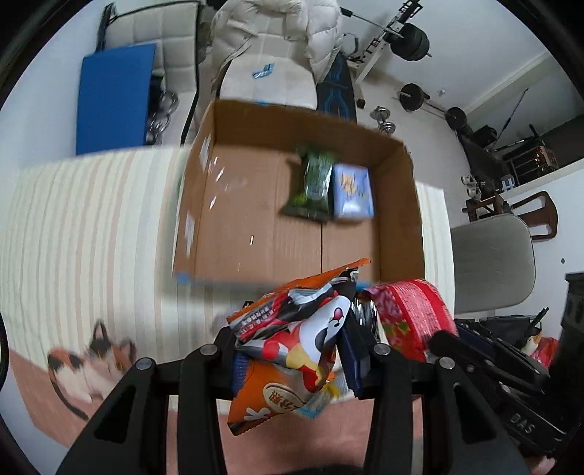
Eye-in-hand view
Question: What is the distance between the orange snack bag at pixel x=288, y=339 and the surface at x=469, y=185, measured point to point (mm)? Use a full sentence.
Answer: A straight line from the orange snack bag at pixel x=288, y=339 to the surface at x=469, y=185 would be 2485 millimetres long.

Question: Depth-wise, which is further back, the green packet at pixel x=312, y=186 or the surface at x=431, y=135? Use a full sentence.
Answer: Of the pair the green packet at pixel x=312, y=186 and the surface at x=431, y=135, the one farther out is the surface at x=431, y=135.

Question: Does the camera see the orange snack bag at pixel x=288, y=339 from a shorter distance than the surface at x=443, y=147? True or false?
Answer: True.

Question: Any idea how far the surface at x=162, y=296 is from the cardboard box at pixel x=233, y=234 (mm)? Use a full sentence.
Answer: The distance of the surface at x=162, y=296 from the cardboard box at pixel x=233, y=234 is about 155 millimetres.

Question: Distance from camera: which is greater, the surface at x=293, y=81 or the cardboard box at pixel x=233, y=234? Use a full sentence.
Answer: In this photo, of the surface at x=293, y=81 and the cardboard box at pixel x=233, y=234, the more distant one is the surface at x=293, y=81.

